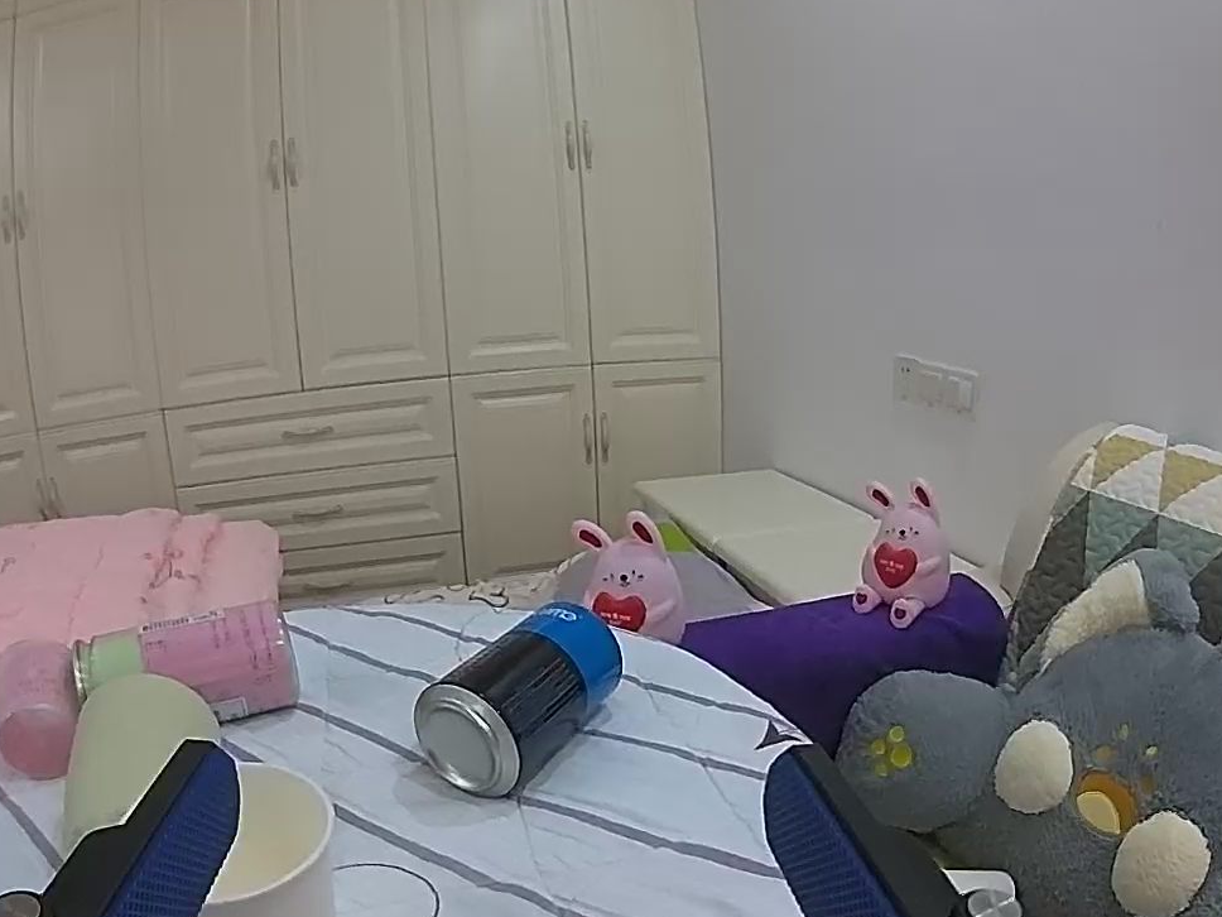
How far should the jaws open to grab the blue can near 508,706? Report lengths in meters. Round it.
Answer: 0.06
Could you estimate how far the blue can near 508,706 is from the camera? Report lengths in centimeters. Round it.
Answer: 36
